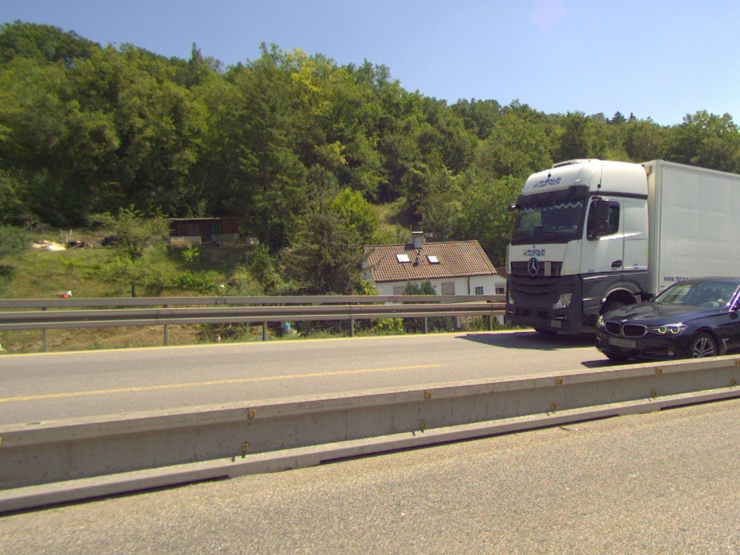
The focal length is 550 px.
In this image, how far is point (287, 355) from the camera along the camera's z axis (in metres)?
9.39

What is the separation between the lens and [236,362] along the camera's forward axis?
8690mm

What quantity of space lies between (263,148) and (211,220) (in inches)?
408

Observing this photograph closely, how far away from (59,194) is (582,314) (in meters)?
62.3

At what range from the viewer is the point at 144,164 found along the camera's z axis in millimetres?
64404

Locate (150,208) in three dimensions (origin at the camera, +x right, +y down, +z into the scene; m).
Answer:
(-20.95, -6.42, 55.92)

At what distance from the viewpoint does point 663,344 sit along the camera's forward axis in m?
8.75

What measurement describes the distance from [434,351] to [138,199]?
2451 inches

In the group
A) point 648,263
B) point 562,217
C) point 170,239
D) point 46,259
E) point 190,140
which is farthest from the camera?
point 190,140

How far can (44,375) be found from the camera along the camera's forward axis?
7.76m

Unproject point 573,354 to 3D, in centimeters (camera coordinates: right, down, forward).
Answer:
(366, 132, 960)

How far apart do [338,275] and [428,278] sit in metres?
6.47

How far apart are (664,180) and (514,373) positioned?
7.19 m

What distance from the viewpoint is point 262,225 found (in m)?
59.3

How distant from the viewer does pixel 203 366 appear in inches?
330

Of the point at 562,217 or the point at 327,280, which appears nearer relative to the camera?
the point at 562,217

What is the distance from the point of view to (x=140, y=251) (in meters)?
56.3

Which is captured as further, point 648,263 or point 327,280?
point 327,280

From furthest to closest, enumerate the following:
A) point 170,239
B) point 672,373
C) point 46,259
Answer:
point 170,239 → point 46,259 → point 672,373

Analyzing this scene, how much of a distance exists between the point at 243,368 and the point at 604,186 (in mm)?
8305

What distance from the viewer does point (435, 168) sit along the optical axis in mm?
72788

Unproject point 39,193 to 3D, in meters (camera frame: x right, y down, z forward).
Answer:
(-33.25, -8.24, 60.05)
